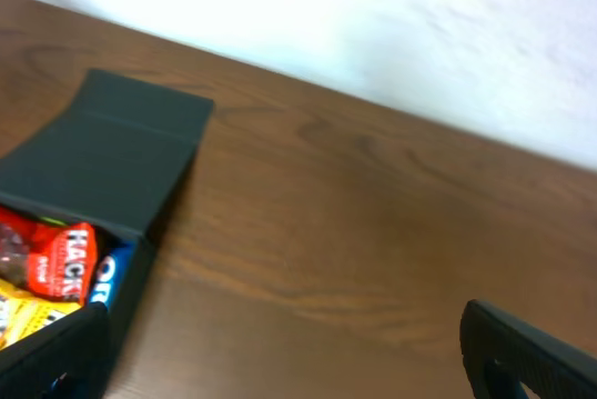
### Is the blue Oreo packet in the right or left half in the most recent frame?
left

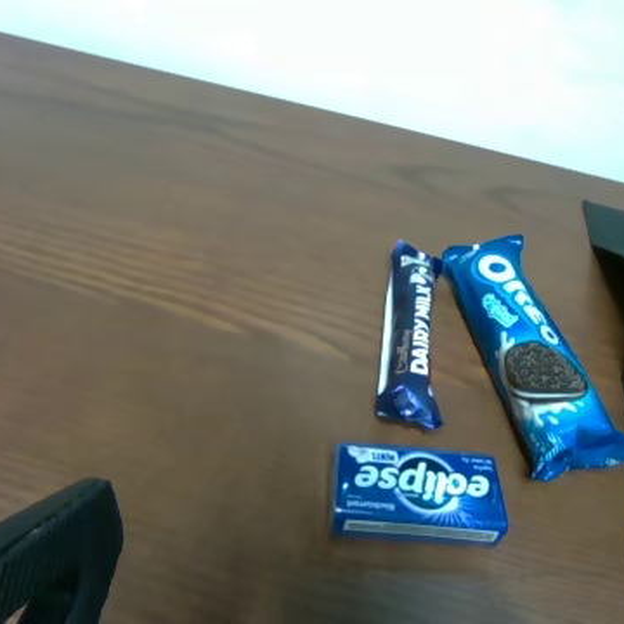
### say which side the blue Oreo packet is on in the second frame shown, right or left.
right

